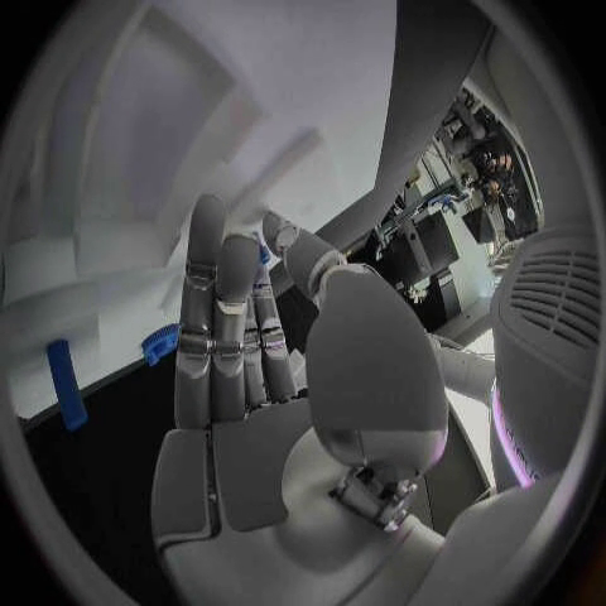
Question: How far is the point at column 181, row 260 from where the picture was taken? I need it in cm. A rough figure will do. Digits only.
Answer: 10

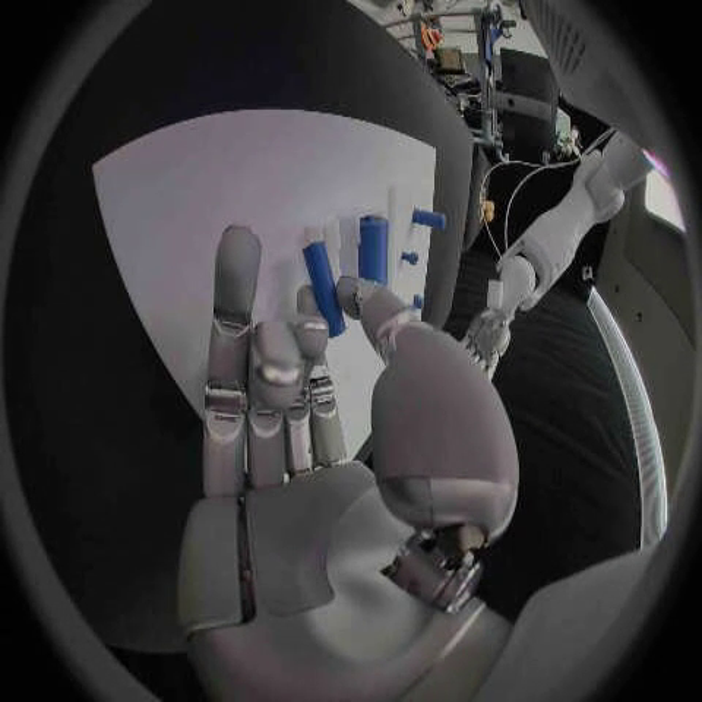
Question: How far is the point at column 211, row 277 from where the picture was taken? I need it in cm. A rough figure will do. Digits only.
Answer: 9

